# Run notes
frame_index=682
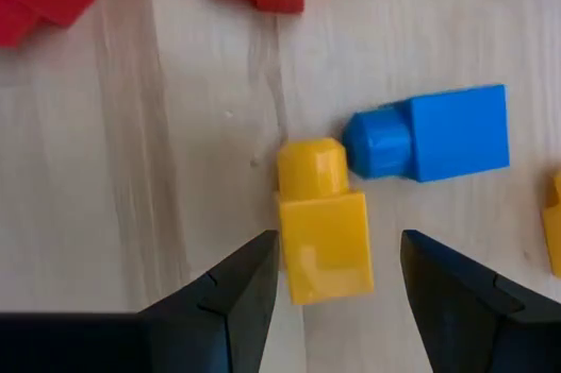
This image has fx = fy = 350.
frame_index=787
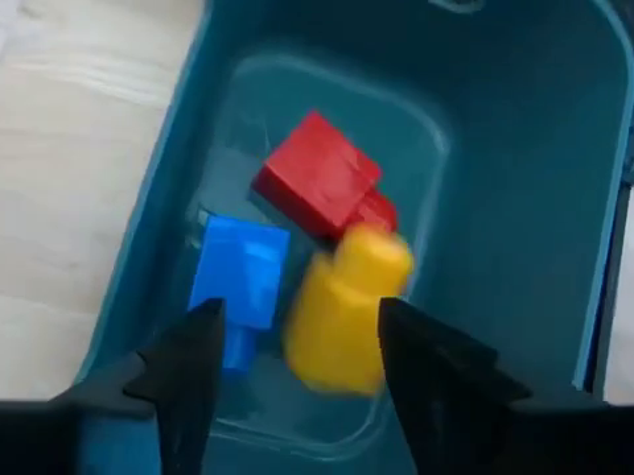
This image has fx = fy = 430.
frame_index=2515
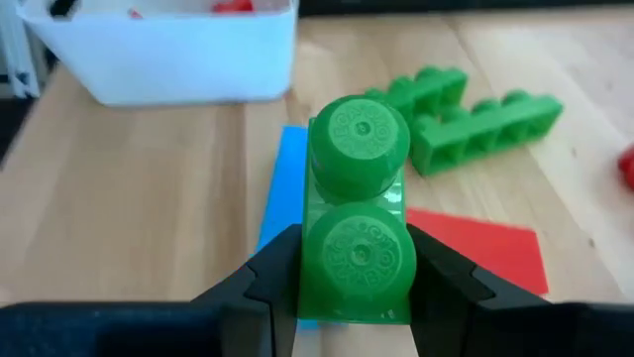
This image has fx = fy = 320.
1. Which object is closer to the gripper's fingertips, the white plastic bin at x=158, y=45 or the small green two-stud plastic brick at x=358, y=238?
small green two-stud plastic brick
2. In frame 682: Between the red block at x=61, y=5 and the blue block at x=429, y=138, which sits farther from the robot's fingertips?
red block
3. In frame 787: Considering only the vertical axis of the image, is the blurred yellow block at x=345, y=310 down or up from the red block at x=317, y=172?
down
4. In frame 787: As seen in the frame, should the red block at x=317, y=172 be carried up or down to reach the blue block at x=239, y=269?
down
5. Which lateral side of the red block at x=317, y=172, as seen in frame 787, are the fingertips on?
left
